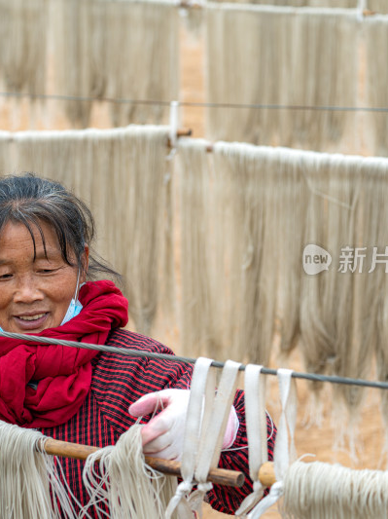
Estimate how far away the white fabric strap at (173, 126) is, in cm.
364.3
